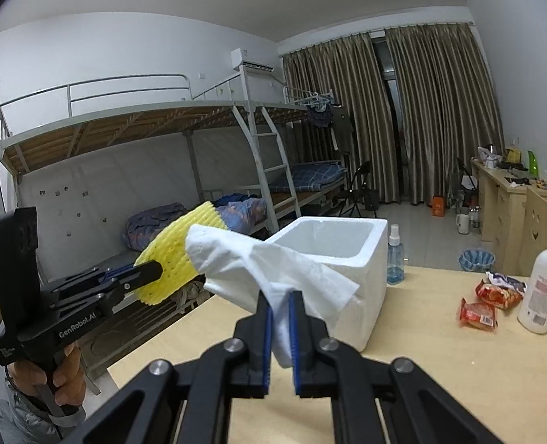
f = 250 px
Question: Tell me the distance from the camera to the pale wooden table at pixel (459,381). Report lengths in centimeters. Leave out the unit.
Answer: 20

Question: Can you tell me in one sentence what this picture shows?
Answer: A dark gripper holds a crumpled white cloth or tissue over a pale wooden table in a room with bunk beds, while another gripper at the left holds something yellow and textured.

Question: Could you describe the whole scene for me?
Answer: In the foreground, a pale wooden table holds a white open-topped container, a clear bottle, some red packets and a white bottle, with a gripper holding a crumpled white sheet in front of them. At the left, a hand holds a second gripper that is grasping a yellow textured item. Behind the table is a room with metal bunk beds, long striped curtains and wooden desks along the right wall.

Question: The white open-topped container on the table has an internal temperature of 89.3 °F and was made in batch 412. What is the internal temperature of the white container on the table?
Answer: The white container's internal temperature is 89.3 °F.

